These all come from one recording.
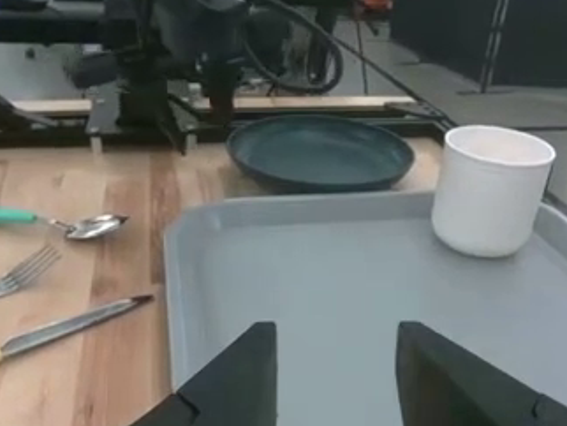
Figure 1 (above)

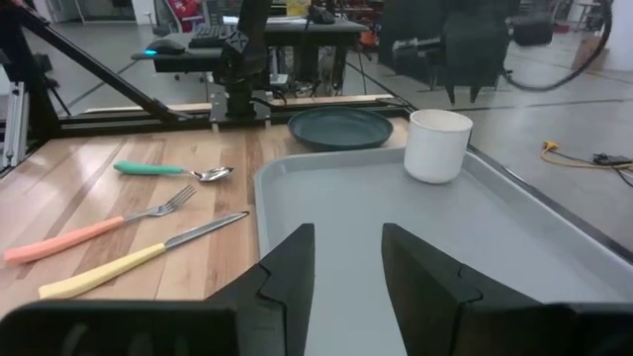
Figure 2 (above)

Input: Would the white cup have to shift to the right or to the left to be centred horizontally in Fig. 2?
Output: Left.
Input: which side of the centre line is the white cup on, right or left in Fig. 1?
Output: Right.
